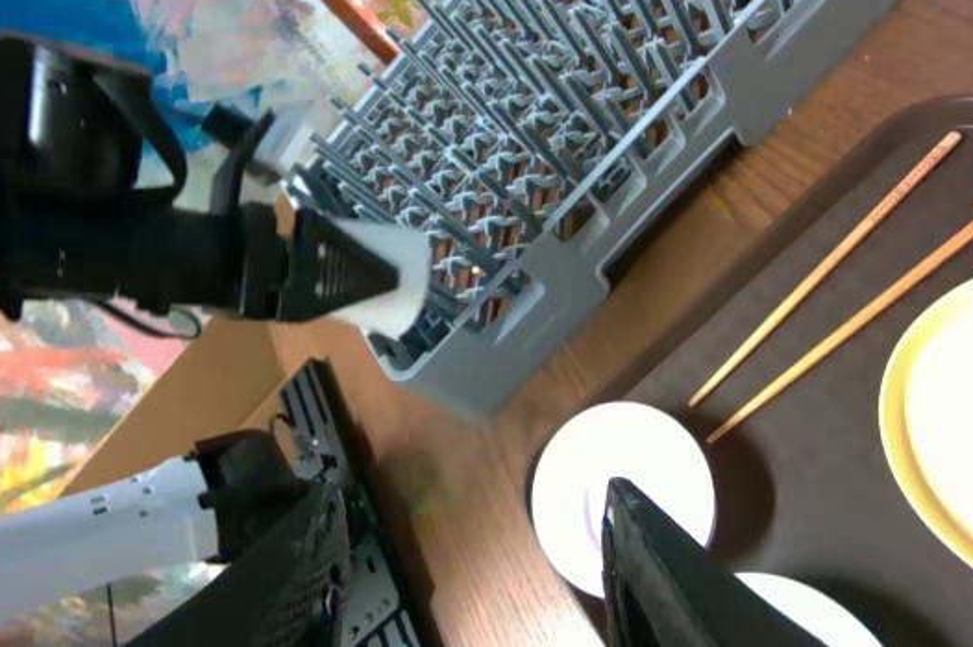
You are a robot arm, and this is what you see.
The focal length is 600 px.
The yellow plate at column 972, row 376 is located 36.0 centimetres from the end effector's fingertips.
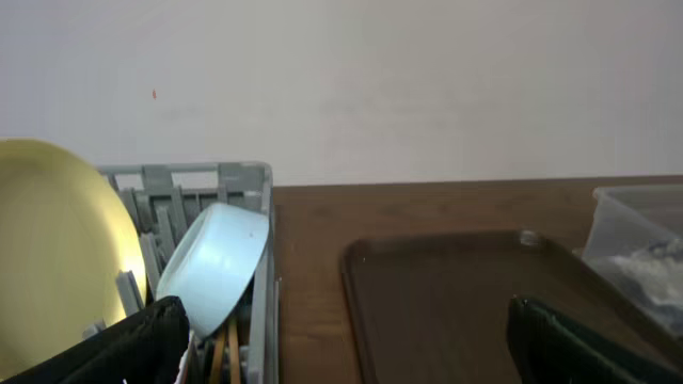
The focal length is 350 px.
The round yellow plate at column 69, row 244 is located 30.6 centimetres from the end effector's fingertips.
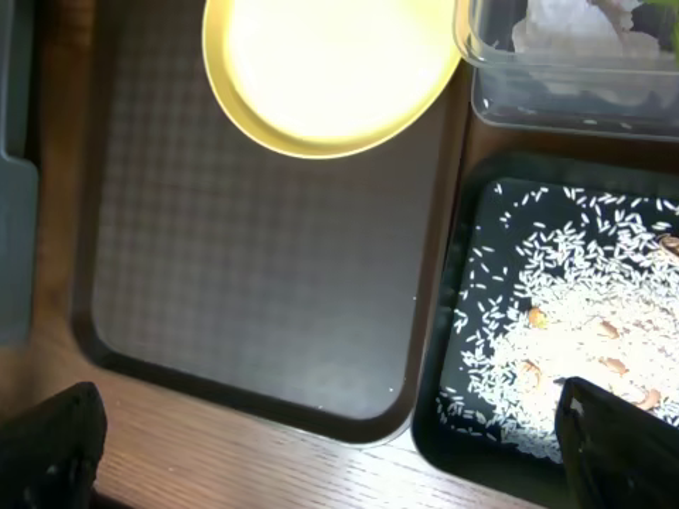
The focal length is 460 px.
The black tray at column 258, row 270 is located 25.0 centimetres from the end effector's fingertips.
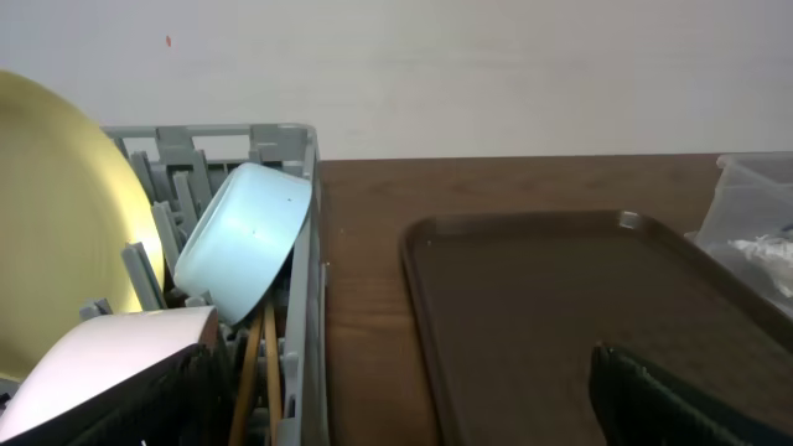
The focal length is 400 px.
The round yellow plate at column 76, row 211 is located 29.4 centimetres from the end effector's fingertips.
